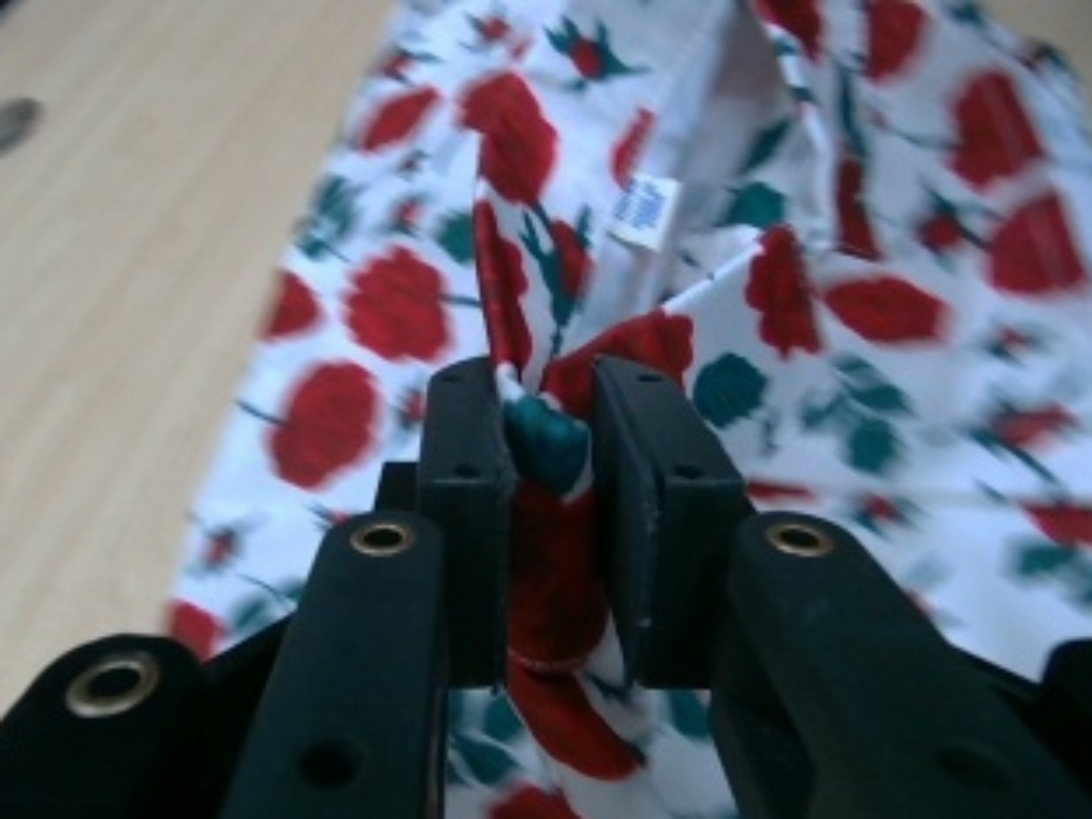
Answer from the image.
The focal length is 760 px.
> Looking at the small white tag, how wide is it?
1.3cm
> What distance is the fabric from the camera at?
19.7cm
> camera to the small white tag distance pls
17.9cm
